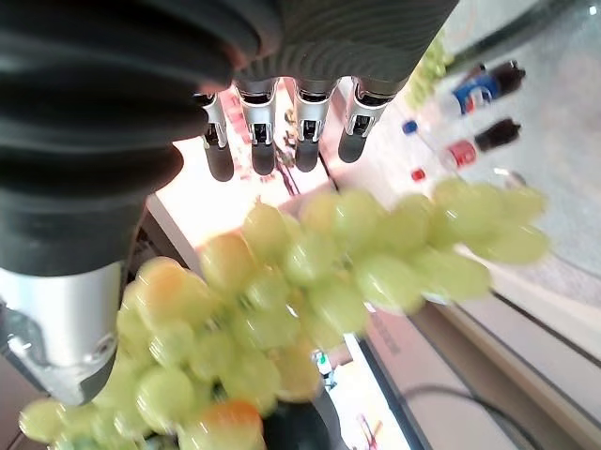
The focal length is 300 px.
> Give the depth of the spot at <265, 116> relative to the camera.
about 15.6 cm
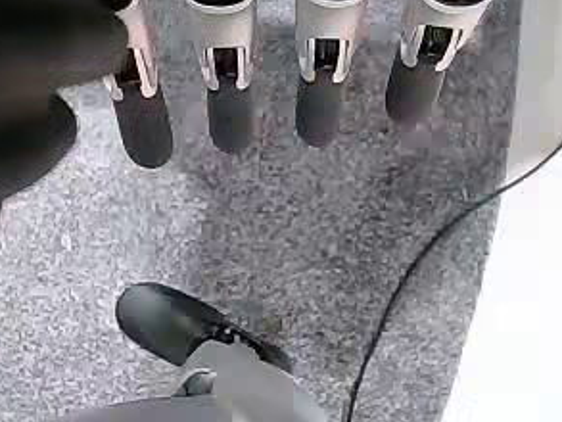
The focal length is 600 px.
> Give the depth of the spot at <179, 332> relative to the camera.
about 58.7 cm
